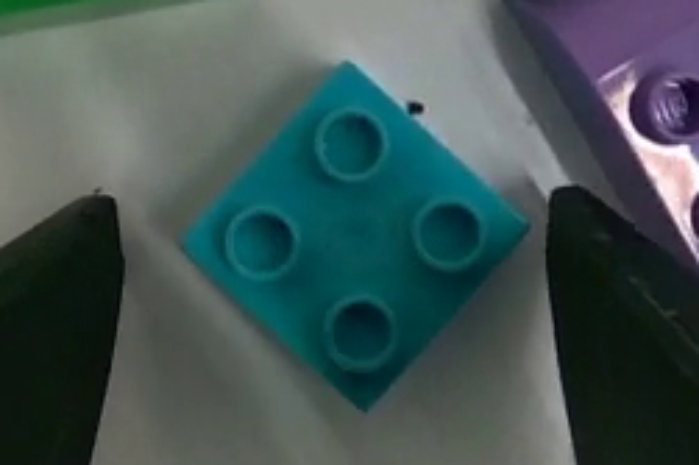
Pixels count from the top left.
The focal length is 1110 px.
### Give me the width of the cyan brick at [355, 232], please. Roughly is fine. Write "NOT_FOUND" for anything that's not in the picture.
about 3 cm

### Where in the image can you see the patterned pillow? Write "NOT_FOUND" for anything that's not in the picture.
NOT_FOUND

